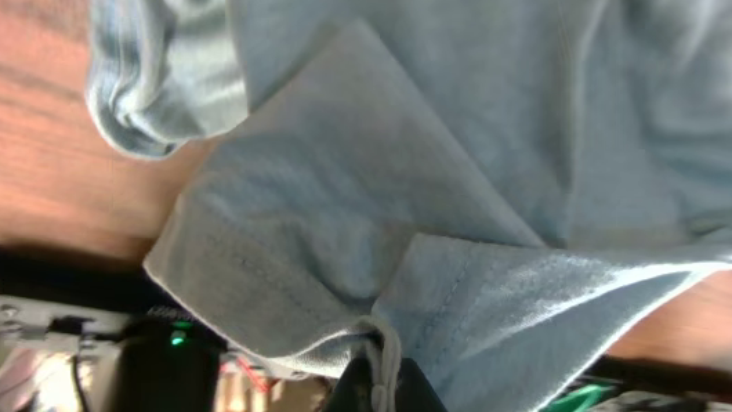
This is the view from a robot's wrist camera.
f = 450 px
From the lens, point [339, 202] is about 16.6 cm away.
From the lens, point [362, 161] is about 16.8 cm away.
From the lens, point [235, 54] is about 16.5 cm away.
